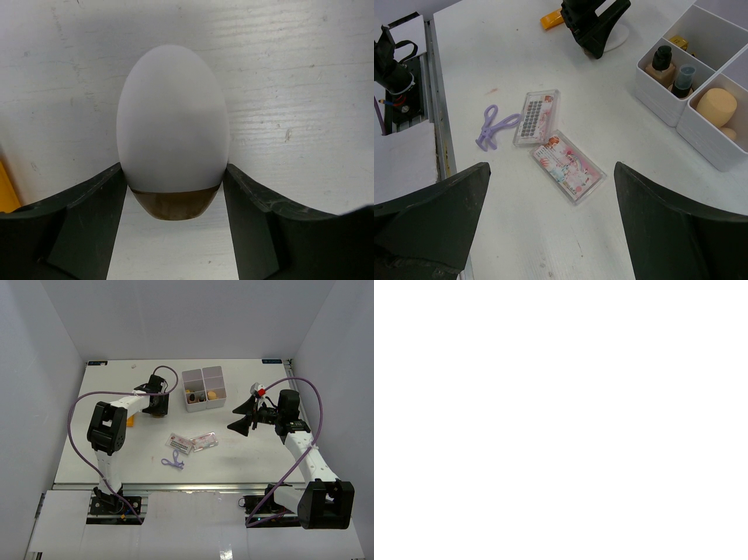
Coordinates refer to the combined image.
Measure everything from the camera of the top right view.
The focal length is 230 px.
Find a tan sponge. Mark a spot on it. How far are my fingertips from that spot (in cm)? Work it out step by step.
Where the fingertips would meet: pixel (551, 168), depth ≈ 14.9 cm
Tan sponge: pixel (715, 105), depth ≈ 27.1 cm
Ahead = object depth - fingertip depth = 27.1 - 14.9 = 12.2 cm
Right of the fingertips ≈ 19.2 cm
Down from the fingertips ≈ -6.2 cm
Total distance = √(ahead² + right² + down²) = √(12.2² + 19.2² + (-6.2)²) = 23.6 cm
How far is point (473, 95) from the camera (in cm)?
48.6
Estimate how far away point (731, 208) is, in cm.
29.0
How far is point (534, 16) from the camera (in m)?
0.56
